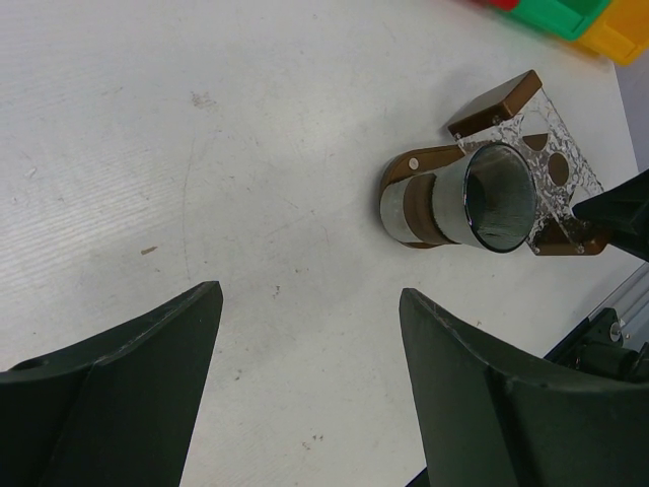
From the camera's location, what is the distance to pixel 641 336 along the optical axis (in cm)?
65.0

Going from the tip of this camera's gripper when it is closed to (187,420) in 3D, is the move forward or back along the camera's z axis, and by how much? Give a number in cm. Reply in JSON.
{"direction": "back", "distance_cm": 3.2}

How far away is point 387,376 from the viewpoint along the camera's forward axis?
1.371 ft

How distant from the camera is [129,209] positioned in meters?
0.30

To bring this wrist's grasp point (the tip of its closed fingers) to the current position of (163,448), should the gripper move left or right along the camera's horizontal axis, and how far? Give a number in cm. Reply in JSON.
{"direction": "left", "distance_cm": 3.5}

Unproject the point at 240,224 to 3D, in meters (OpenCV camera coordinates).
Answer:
(-0.070, -0.020, 0.343)

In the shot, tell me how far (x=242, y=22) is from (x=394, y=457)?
1.479 feet

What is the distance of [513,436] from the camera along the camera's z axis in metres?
0.06

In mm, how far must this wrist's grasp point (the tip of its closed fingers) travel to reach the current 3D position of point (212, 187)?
213

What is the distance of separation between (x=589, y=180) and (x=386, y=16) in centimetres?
27.1

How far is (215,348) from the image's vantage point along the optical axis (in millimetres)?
335

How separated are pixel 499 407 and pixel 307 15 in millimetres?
391

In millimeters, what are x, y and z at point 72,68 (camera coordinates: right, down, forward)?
(-181, -130, 285)

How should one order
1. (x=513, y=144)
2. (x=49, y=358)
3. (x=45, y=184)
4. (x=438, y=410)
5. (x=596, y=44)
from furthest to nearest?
(x=596, y=44), (x=513, y=144), (x=45, y=184), (x=438, y=410), (x=49, y=358)

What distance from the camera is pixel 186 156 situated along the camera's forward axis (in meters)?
0.32

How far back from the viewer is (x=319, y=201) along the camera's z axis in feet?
1.24

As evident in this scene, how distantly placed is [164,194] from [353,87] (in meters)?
0.21

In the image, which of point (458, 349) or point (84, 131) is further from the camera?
point (84, 131)

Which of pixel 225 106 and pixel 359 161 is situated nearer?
pixel 225 106

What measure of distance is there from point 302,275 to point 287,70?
187mm

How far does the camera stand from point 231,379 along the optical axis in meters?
0.34

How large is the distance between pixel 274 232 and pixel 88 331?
6.44 inches

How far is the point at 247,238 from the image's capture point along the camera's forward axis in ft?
1.14

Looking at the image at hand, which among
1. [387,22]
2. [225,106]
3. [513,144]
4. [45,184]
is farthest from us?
[387,22]

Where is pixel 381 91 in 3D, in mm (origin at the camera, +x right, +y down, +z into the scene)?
(61, -160, 408)

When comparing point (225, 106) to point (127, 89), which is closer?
point (127, 89)

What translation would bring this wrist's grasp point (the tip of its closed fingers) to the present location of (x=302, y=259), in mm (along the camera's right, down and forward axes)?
(-13, -7, 221)
